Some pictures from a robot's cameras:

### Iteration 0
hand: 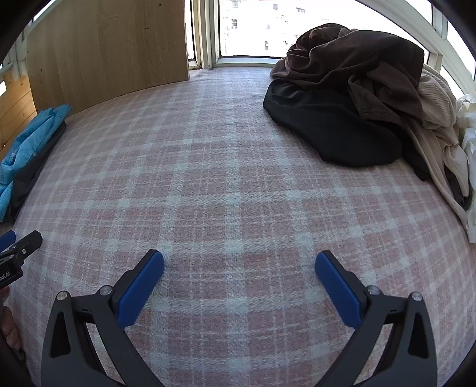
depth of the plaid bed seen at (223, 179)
About 146 mm

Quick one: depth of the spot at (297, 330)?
About 81 mm

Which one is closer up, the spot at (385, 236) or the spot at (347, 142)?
The spot at (385, 236)

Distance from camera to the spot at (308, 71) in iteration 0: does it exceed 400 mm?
No


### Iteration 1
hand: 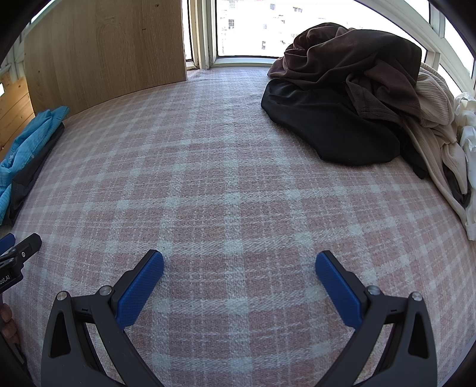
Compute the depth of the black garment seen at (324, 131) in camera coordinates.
About 171 mm

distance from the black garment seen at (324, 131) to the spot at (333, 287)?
About 157 mm

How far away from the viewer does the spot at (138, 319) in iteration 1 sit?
About 82 mm

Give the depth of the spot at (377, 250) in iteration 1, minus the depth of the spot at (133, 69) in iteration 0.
-166 mm

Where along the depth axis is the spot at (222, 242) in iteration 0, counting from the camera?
About 115 mm

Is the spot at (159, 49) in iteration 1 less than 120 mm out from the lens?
No

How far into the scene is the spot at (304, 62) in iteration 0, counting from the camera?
About 228 mm

